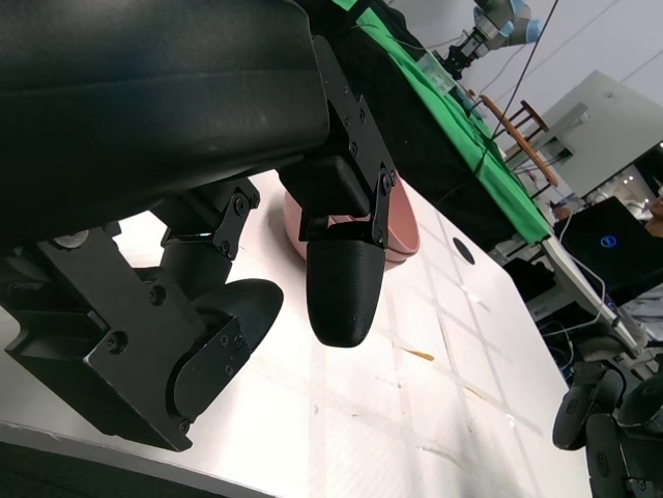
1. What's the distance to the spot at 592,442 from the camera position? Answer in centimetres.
The spot at 592,442 sits about 25.0 centimetres away.
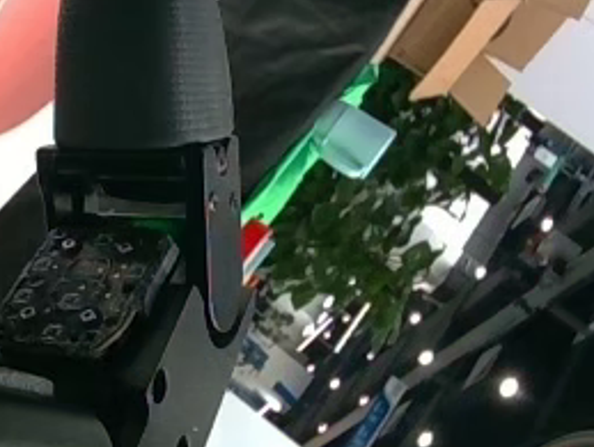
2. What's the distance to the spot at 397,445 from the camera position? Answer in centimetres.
The spot at 397,445 sits about 541.3 centimetres away.
